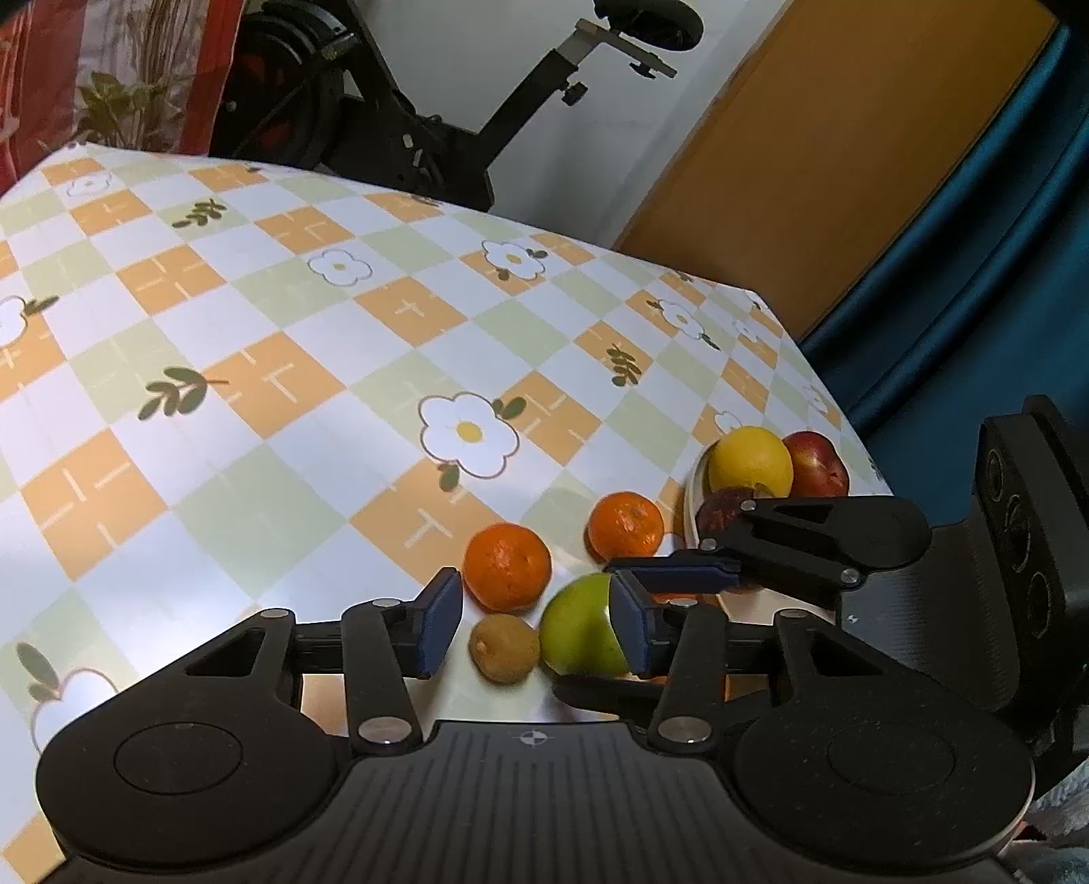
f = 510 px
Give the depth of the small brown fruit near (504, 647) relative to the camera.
7.0 in.
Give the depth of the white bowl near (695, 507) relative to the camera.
10.6 in.
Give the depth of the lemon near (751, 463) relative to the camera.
11.0 in.
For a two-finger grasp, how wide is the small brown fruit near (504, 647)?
1.1 in.
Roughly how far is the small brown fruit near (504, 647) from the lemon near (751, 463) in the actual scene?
7.2 in.
